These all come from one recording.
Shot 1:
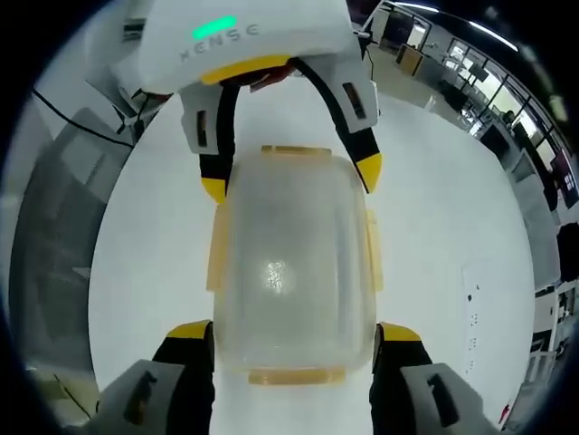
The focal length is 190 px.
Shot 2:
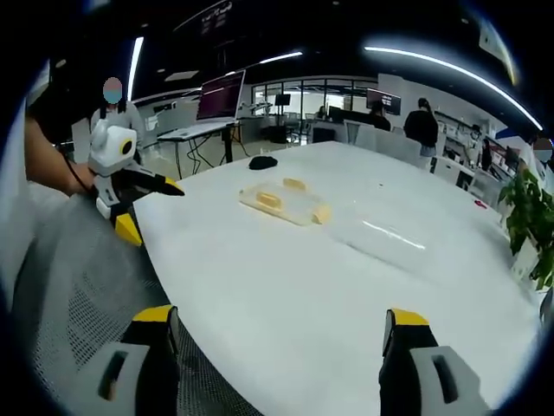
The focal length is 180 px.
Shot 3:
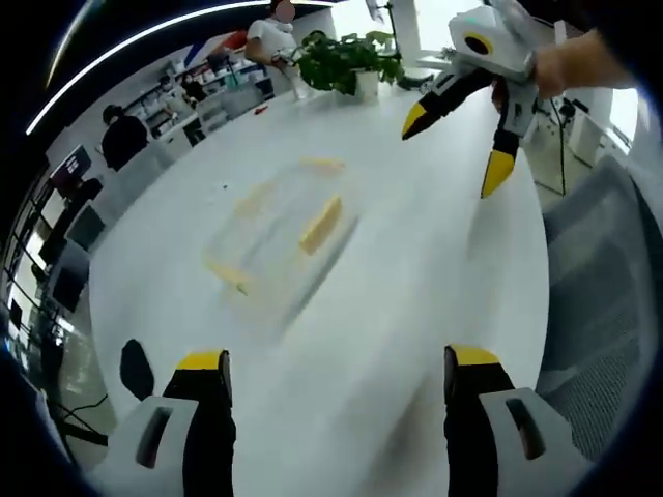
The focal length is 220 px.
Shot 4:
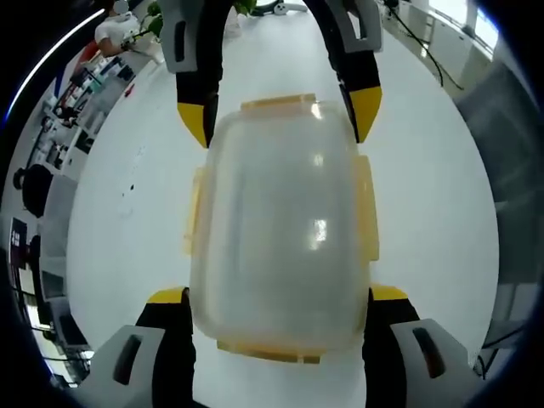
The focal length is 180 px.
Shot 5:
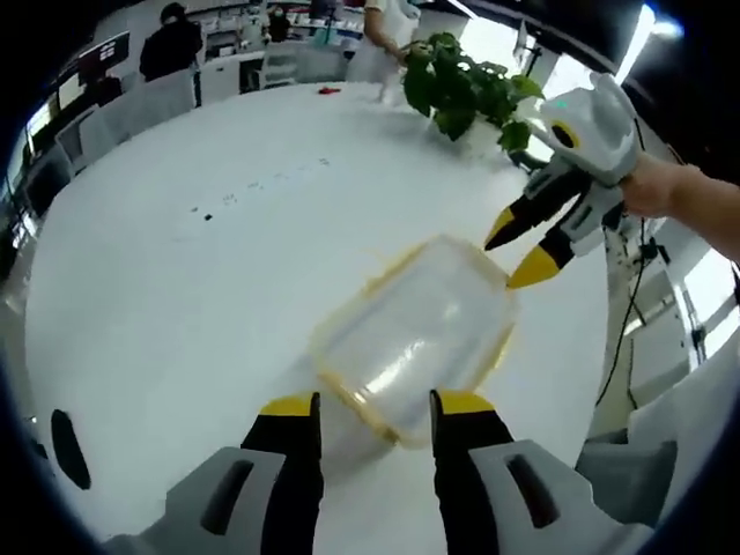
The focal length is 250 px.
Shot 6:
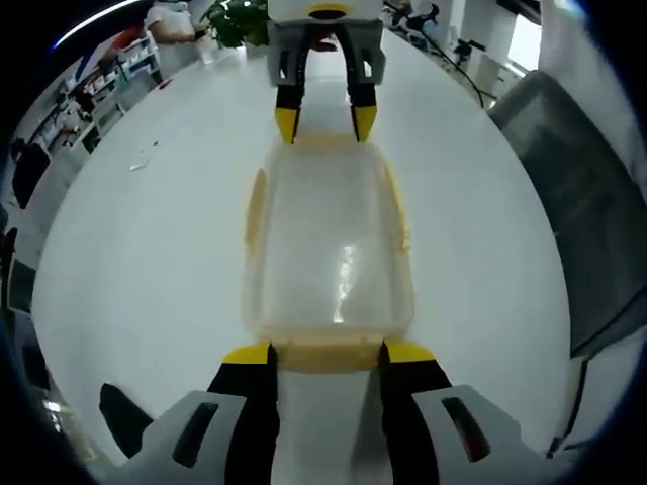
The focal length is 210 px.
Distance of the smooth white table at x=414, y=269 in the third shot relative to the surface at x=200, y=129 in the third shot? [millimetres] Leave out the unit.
3058
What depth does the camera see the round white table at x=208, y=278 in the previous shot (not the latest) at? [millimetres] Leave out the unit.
219
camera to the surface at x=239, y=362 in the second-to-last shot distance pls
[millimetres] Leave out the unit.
185
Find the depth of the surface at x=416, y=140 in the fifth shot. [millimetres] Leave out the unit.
517
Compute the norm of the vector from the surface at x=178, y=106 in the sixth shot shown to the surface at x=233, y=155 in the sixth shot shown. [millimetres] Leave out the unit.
332
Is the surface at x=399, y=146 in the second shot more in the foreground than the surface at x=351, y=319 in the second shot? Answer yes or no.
no
